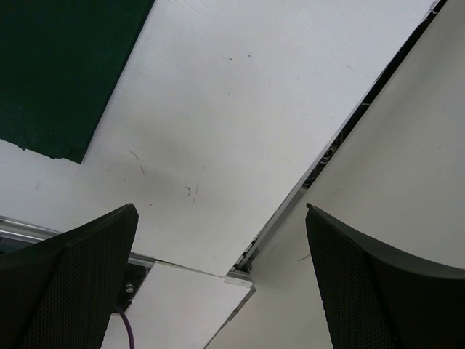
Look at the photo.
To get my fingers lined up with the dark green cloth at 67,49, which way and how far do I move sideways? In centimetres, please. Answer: left by 15.3
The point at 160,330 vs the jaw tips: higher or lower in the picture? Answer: lower
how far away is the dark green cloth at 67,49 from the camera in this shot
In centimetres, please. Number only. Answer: 26.9
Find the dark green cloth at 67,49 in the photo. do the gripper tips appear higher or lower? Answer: lower
